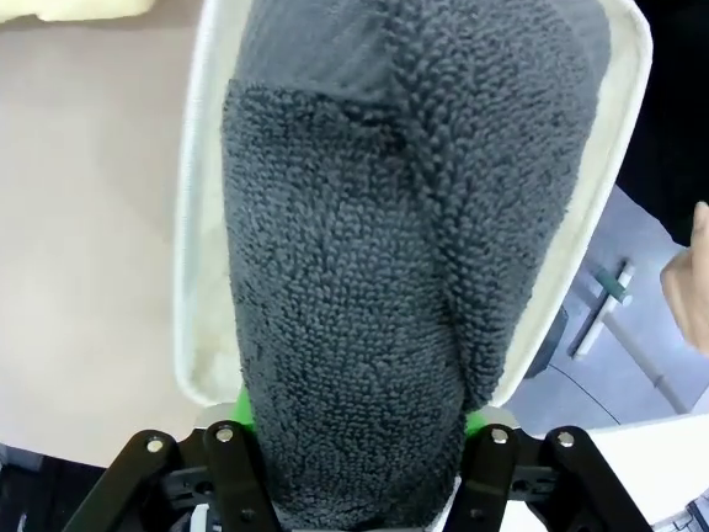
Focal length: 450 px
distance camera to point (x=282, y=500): 4.0 inches
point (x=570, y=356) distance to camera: 62.6 inches
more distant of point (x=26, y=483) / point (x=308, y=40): Point (x=26, y=483)
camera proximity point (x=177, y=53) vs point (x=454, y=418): Point (x=454, y=418)
